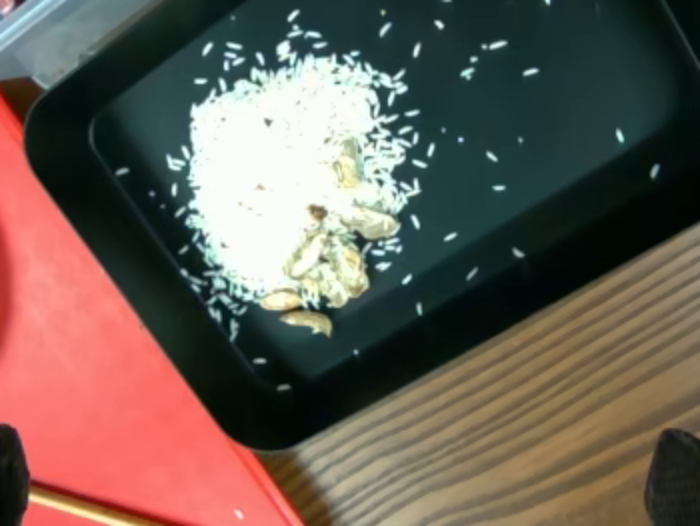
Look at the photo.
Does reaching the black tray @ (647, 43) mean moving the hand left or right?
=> Right.
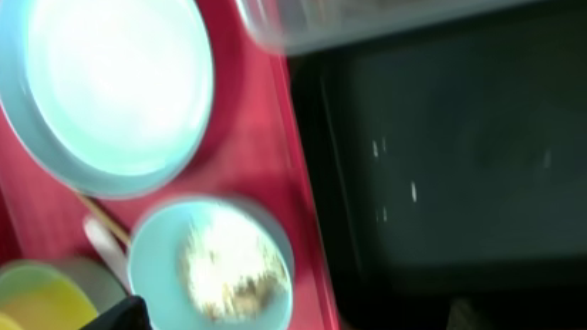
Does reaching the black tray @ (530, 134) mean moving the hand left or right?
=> Right.
